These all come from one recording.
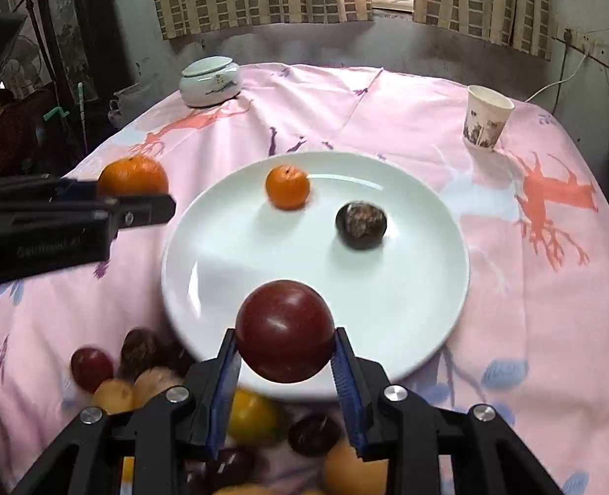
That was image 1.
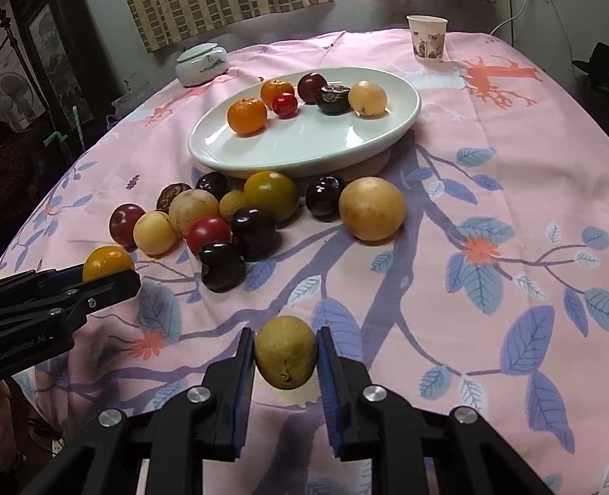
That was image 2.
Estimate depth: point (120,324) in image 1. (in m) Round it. 0.24
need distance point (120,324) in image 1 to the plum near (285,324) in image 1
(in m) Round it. 0.21
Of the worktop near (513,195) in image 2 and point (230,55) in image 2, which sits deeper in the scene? point (230,55) in image 2
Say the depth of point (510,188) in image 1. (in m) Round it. 0.30
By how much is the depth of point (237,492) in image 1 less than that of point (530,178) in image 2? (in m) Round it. 0.08
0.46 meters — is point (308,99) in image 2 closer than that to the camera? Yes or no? Yes.
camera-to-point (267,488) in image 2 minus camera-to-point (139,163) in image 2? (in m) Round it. -0.29
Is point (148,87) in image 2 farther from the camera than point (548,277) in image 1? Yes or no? Yes.
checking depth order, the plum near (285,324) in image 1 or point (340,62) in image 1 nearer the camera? plum near (285,324) in image 1
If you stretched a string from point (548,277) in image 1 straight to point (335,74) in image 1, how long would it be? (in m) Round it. 0.55
